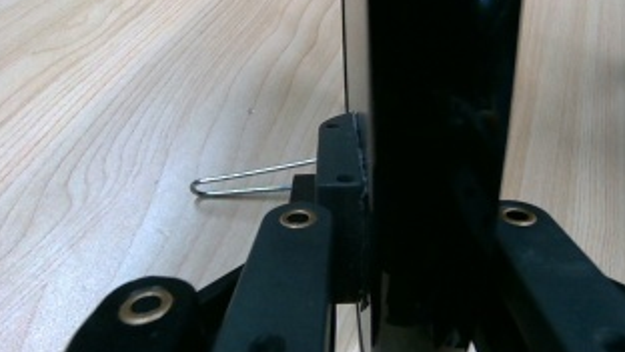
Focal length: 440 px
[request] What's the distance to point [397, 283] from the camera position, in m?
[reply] Approximately 0.067 m.
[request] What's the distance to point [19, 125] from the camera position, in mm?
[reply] Approximately 221 mm.
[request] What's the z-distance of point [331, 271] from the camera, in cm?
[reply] Approximately 6.8 cm.
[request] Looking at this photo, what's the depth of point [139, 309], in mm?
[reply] Approximately 65 mm.
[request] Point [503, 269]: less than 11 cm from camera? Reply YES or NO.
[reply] YES.
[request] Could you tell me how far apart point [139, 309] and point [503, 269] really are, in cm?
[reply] Approximately 5.6 cm.
